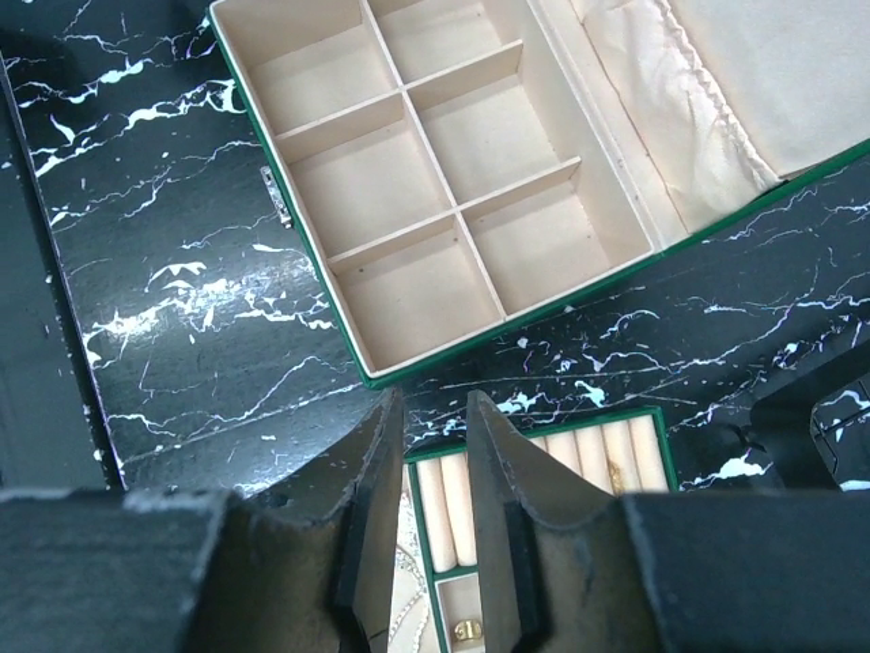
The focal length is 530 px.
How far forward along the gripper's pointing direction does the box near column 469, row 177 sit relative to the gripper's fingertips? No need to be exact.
0.21 m
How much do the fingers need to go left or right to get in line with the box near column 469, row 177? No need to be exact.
right: 0.02 m
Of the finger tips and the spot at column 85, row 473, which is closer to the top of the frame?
the finger tips
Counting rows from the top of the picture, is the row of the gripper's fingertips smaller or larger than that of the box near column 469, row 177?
larger
